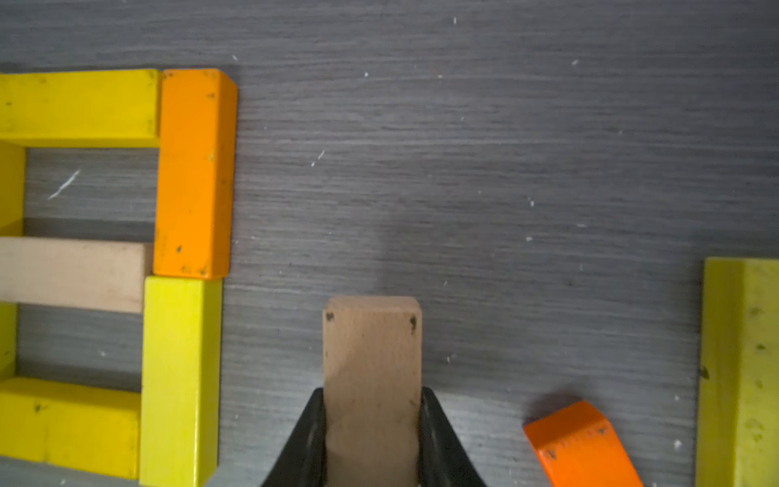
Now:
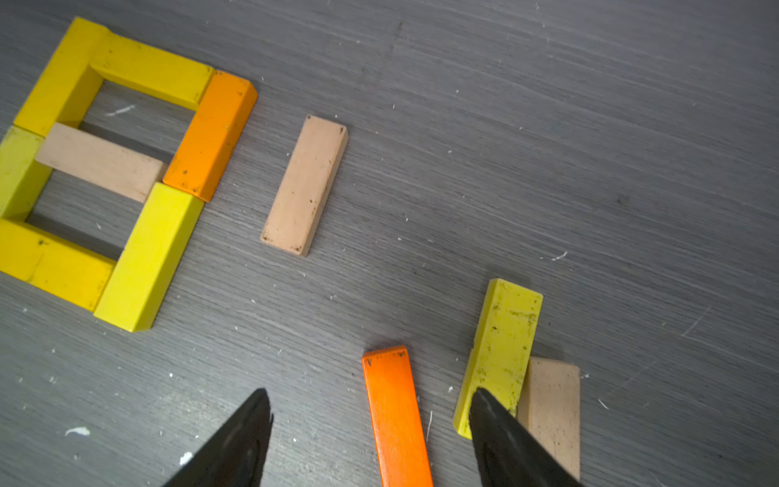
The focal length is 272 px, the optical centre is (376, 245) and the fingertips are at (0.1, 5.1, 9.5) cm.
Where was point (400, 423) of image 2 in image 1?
out of view
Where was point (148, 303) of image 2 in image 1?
[202, 447]
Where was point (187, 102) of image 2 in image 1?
[141, 139]
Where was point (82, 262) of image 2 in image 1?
[98, 418]
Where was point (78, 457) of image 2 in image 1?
out of view
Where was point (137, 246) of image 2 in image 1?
[157, 376]
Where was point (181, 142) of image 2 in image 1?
[157, 204]
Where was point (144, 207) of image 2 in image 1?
[144, 319]
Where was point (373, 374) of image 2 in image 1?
[562, 470]
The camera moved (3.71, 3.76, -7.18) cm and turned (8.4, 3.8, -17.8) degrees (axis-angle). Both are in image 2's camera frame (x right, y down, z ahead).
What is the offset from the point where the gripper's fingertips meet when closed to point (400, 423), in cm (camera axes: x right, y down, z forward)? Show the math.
Same point in image 1: out of view, so can't triangulate
Depth: about 16.0 cm
Right of the camera: about 1.4 cm
Down from the camera: about 9.8 cm
From the fingertips = (right, down, depth) - fingertips = (1.4, 9.8, 16.0) - (0.1, 5.1, 9.5) = (1.3, 4.7, 6.5) cm
Would the fingertips close on that exact spot? no
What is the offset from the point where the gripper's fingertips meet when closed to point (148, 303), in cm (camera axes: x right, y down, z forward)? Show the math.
Same point in image 1: (202, 447)
Lens distortion: small
Without the rotation = (202, 447) rotated by (-8.4, -3.8, 17.8) degrees = (81, 449)
Disparity in y = 449 - 303 = 146 px
Pixels from centre = 449 - 245 = 204 px
Depth = (focal length * move down - pixels from centre * move ahead) / disparity = (272 * 3.76 - 204 * (-7.18)) / 146 = (1022.72 - (-1464.72)) / 146 = 2487.44 / 146 = 17.0 cm
Right of the camera: about -14.3 cm
Down from the camera: about 3.4 cm
From the fingertips = (right, down, depth) - fingertips = (-14.3, 3.4, 17.0) - (0.1, 5.1, 9.5) = (-14.4, -1.7, 7.5) cm
Would the fingertips close on that exact spot? no
